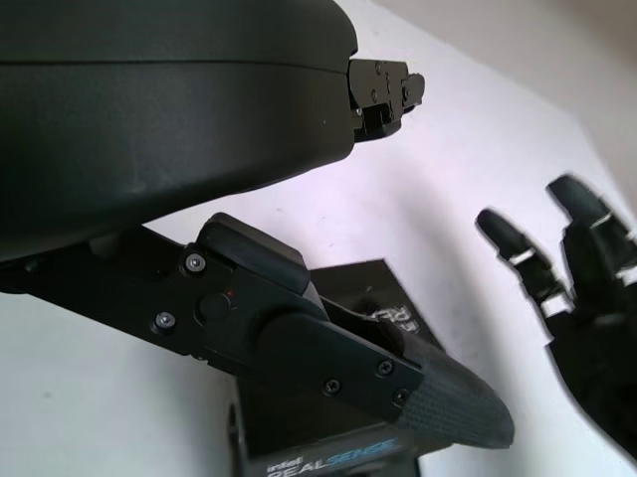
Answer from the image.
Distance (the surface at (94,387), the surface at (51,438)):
24 mm.
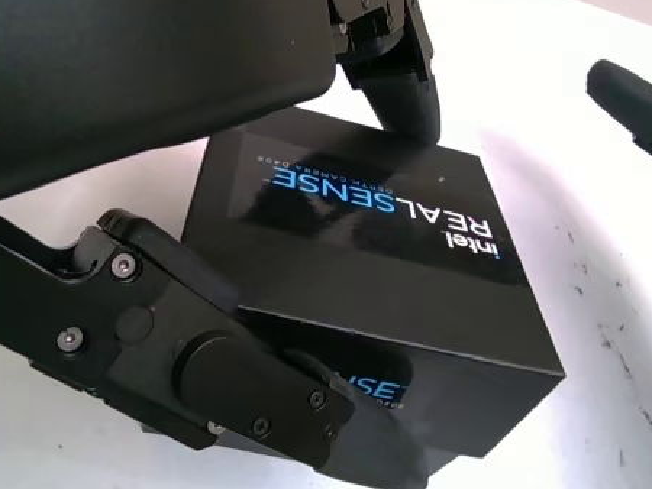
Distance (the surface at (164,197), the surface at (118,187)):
19 mm.
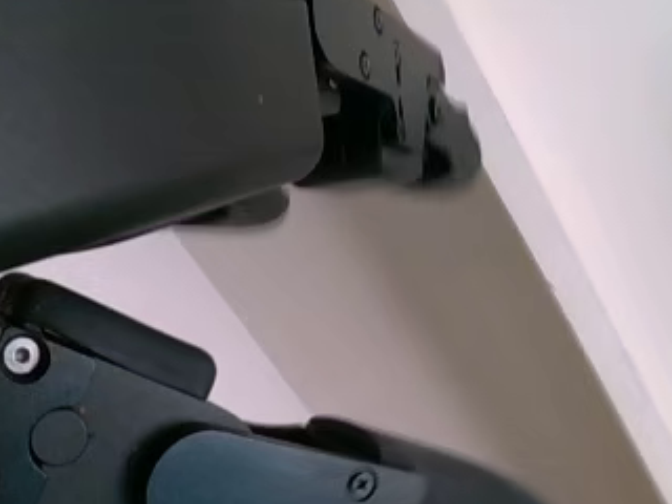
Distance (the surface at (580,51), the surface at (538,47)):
25 mm.
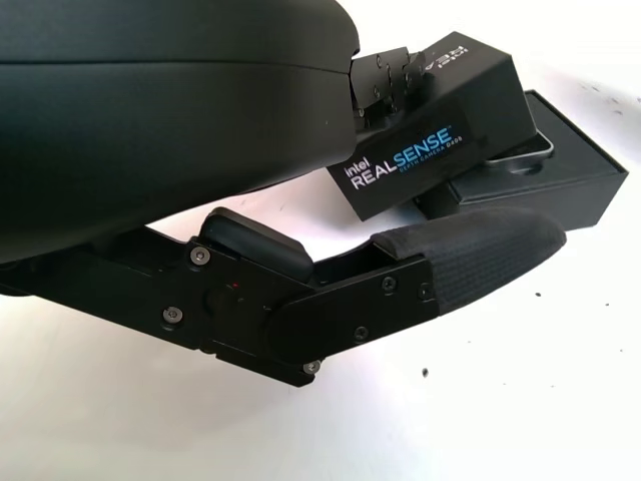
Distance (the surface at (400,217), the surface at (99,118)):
187 mm.
